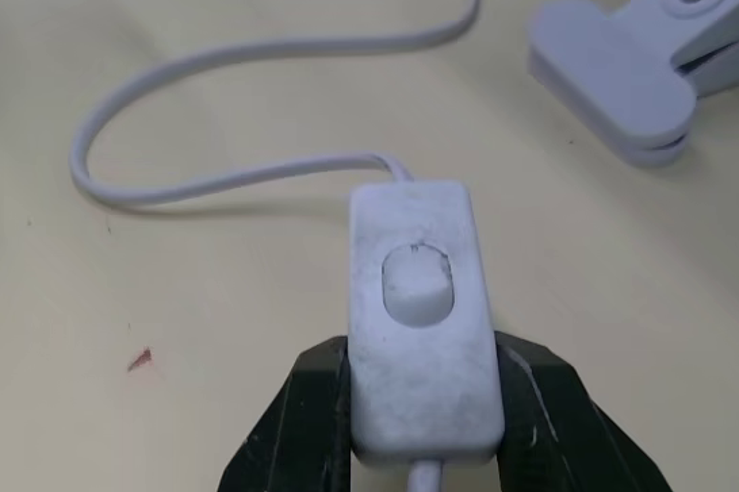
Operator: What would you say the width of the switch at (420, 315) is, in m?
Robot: 0.011 m or so.
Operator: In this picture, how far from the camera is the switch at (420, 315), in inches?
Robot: The switch at (420, 315) sits about 3.4 in away.
